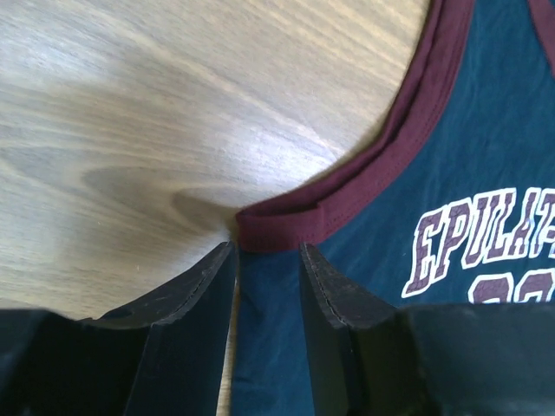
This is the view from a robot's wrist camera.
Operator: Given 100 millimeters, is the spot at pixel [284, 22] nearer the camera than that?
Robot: No.
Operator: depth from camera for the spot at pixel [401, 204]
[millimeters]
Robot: Approx. 197 millimeters.
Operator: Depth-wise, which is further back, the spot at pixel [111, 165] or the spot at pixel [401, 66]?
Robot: The spot at pixel [401, 66].
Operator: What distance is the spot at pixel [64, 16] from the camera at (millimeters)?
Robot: Approx. 119 millimeters.
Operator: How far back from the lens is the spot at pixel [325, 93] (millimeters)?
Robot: Approx. 167 millimeters.
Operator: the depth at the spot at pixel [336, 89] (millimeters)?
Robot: Approx. 169 millimeters.
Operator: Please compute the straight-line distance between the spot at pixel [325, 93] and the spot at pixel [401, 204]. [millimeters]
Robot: Approx. 78 millimeters.
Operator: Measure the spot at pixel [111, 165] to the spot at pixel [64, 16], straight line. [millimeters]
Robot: Approx. 55 millimeters.
